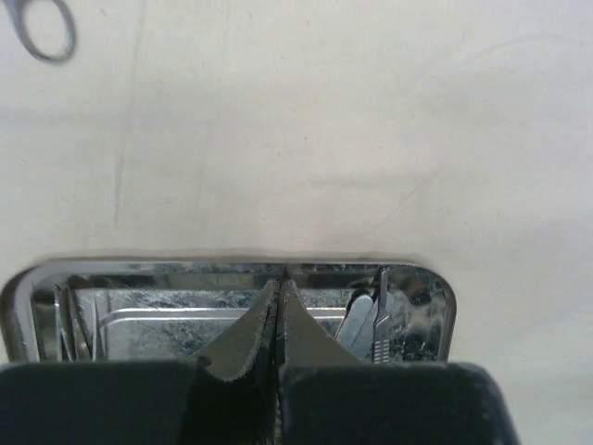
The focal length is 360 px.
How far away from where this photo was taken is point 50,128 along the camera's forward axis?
16.8 centimetres

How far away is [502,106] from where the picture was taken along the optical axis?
178 mm

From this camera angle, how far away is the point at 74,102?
0.541 feet

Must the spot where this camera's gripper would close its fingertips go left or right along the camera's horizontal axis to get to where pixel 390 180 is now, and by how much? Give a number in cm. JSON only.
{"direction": "right", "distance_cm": 5.3}

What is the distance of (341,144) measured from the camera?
0.179 m

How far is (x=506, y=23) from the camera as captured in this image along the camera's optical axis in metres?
0.166

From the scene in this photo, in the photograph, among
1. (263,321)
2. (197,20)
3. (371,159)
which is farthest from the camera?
(371,159)

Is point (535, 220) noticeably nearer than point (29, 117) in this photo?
No

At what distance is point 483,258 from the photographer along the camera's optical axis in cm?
20.3

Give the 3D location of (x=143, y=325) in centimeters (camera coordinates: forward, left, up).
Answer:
(20.4, 9.1, -5.7)

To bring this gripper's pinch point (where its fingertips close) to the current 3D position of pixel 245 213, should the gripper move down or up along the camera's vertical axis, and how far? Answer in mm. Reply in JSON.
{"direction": "up", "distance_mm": 30}

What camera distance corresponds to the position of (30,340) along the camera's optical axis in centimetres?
20.1

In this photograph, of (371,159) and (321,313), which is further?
(321,313)

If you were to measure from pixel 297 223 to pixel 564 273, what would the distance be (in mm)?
160

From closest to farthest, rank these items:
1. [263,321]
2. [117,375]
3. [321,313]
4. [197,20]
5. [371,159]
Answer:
[117,375] → [263,321] → [197,20] → [371,159] → [321,313]

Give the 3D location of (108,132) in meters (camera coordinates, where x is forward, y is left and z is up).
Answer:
(0.170, 0.092, 0.044)

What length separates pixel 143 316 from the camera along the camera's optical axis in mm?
202

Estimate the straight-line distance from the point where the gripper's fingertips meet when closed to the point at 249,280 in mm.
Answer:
53

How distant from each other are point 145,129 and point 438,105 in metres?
0.142

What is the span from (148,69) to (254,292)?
122mm

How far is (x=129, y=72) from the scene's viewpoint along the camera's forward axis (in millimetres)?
163

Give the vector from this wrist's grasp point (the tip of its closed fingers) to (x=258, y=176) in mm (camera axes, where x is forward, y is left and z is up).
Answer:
(33, 14, 49)

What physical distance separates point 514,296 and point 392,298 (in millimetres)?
75

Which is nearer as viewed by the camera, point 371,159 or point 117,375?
point 117,375

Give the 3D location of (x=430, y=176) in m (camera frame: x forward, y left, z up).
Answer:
(0.186, -0.066, 0.025)

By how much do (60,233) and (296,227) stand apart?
121mm

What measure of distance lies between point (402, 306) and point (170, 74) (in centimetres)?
17.1
